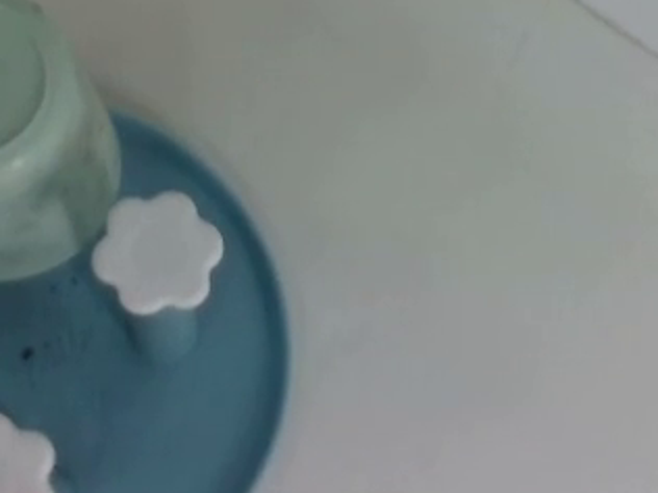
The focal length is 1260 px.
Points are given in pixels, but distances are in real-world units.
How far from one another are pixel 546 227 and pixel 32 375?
20.1 centimetres

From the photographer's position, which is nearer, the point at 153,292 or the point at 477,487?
the point at 153,292

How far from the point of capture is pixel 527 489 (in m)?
0.471

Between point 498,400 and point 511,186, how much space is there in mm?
84

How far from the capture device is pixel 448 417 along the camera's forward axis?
1.551ft

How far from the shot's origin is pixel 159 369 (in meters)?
0.460

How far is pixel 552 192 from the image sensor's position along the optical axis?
497 mm

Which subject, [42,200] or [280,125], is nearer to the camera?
[42,200]

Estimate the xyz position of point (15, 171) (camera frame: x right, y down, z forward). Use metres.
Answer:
(-0.078, -0.019, 0.317)

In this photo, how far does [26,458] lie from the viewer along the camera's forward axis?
12.09 inches

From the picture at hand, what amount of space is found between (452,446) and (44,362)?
15.1cm

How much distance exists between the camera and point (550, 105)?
0.506 metres

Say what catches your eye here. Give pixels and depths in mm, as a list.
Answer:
- stand [211,450]: 457 mm

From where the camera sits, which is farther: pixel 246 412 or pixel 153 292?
pixel 246 412

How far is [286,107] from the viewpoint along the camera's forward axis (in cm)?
49.1

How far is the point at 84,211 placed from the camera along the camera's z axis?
1.194ft

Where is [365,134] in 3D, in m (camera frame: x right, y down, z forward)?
(0.014, -0.044, 0.492)

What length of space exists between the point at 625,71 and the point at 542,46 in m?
0.036
